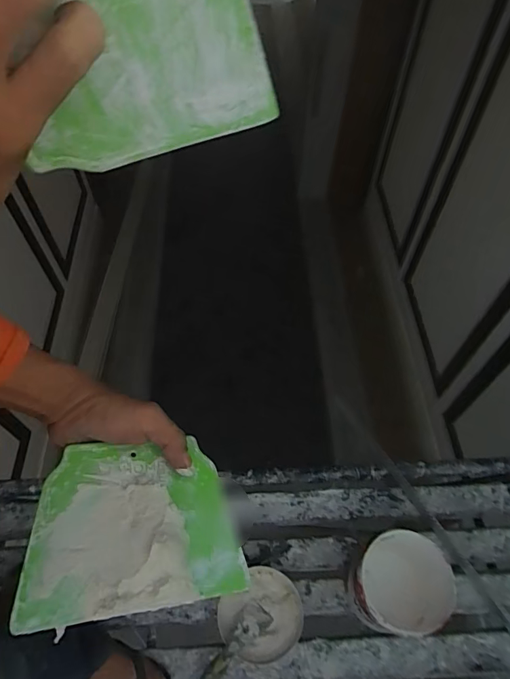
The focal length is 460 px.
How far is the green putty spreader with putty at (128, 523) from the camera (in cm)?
36.2
